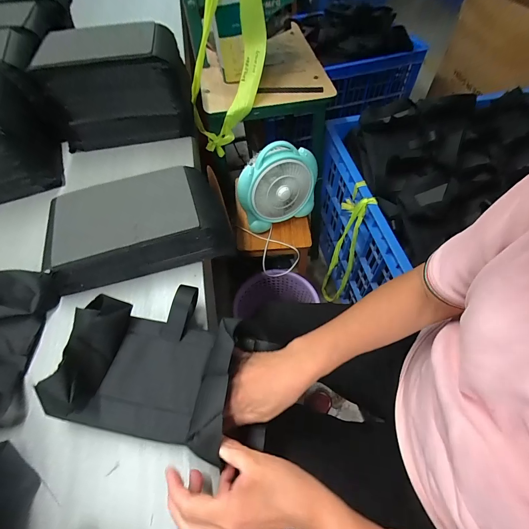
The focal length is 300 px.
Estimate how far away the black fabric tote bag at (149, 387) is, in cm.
38.0
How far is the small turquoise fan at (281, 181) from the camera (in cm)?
87.6
